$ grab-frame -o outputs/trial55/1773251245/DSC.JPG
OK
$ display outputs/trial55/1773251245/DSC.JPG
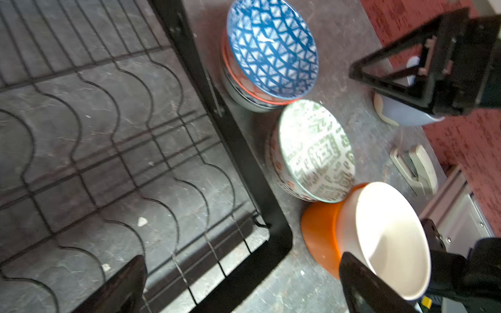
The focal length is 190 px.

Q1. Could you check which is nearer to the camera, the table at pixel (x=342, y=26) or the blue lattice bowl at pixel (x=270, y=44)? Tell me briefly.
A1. The blue lattice bowl.

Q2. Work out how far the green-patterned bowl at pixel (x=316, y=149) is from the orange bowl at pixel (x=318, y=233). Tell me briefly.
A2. 10.5 cm

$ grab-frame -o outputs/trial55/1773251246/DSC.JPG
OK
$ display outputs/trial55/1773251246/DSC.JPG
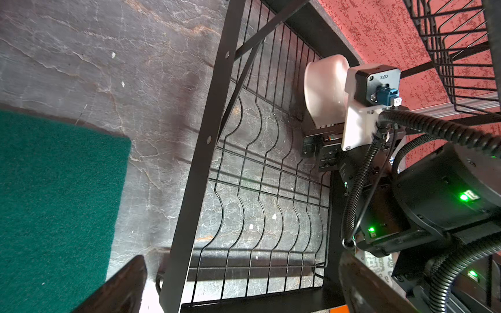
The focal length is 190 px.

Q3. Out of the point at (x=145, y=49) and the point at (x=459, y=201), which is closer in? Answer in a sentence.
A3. The point at (x=459, y=201) is in front.

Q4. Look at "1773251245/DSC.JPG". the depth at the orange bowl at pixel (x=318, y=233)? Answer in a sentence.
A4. That's 24.6 cm.

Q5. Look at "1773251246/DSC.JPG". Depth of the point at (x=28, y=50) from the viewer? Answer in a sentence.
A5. The depth is 15.9 cm.

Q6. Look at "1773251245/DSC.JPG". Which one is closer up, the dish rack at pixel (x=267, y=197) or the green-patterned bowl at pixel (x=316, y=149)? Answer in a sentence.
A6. I'd say the dish rack.

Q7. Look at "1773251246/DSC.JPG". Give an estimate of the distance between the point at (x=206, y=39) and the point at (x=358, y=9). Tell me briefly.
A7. Just about 43.6 cm.

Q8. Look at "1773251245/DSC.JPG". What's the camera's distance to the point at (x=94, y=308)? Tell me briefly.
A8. Around 6.3 cm.

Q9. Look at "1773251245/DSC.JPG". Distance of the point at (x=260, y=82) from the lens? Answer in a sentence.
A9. It's about 25.1 cm away.

